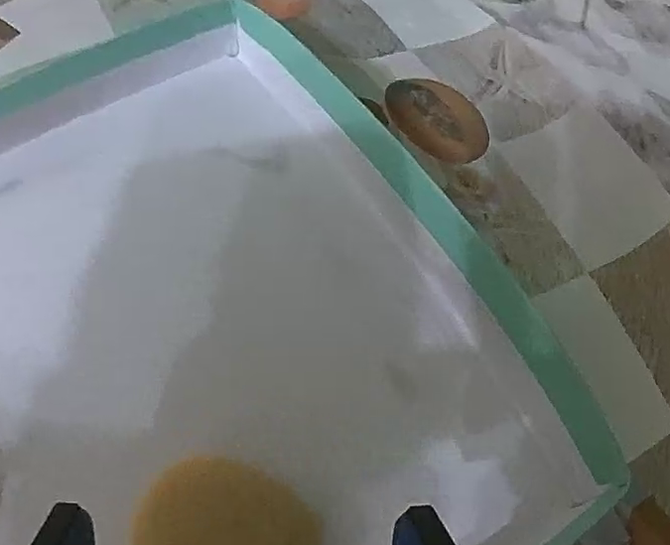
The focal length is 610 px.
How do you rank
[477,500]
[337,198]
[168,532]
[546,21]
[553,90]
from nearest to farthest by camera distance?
[168,532] < [477,500] < [337,198] < [553,90] < [546,21]

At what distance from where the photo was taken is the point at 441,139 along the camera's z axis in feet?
0.808

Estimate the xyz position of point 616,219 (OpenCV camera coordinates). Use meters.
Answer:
(0.115, -0.024, 0.230)

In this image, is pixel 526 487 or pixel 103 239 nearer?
pixel 526 487

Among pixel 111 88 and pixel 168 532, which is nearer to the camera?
pixel 168 532

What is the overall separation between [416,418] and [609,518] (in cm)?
7.4

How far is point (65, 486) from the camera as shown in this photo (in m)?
0.157

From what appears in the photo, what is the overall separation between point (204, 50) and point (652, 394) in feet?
0.727

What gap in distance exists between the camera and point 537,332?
0.555 ft

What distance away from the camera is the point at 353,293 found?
19.8 cm

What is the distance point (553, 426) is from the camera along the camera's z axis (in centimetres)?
17.1

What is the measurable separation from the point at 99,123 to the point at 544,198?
18.0cm

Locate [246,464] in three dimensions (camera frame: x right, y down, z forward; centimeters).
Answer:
(-2.4, 5.4, 16.5)

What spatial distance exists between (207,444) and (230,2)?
0.177 m

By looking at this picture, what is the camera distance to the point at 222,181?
0.715 ft

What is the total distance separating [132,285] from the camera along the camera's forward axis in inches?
7.58

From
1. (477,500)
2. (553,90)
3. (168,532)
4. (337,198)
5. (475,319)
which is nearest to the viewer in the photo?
(168,532)

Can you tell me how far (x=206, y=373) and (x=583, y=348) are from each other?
0.129 metres

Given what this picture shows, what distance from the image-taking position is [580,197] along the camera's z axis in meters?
0.235

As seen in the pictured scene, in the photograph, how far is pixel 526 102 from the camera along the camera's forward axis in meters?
0.261

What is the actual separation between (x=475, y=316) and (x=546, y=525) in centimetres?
6.9

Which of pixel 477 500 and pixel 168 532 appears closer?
pixel 168 532

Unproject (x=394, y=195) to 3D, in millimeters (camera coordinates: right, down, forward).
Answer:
(21, -27, 207)
